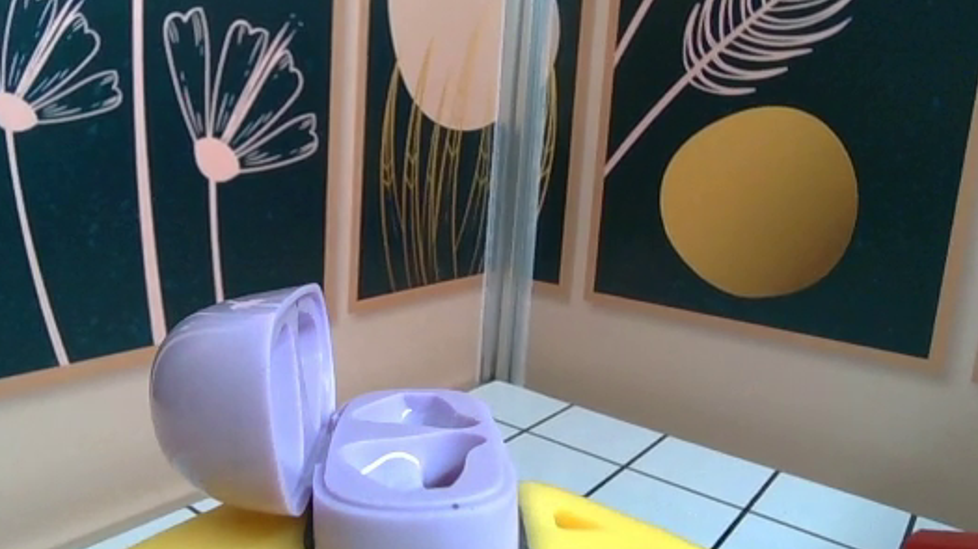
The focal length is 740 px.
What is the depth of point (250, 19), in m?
0.56
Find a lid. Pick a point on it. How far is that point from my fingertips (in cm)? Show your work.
Where the fingertips would meet: at (419, 521), depth ≈ 9.4 cm
Lid: at (244, 393), depth ≈ 6.9 cm
Ahead = object depth − fingertip depth = 6.9 − 9.4 = -2.5 cm
Right of the fingertips ≈ -1.7 cm
Down from the fingertips ≈ -2.1 cm
Straight-line distance = √(ahead² + right² + down²) = √((-2.5)² + (-1.7)² + (-2.1)²) = 3.7 cm
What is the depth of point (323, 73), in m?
0.62
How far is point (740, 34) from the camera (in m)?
0.68
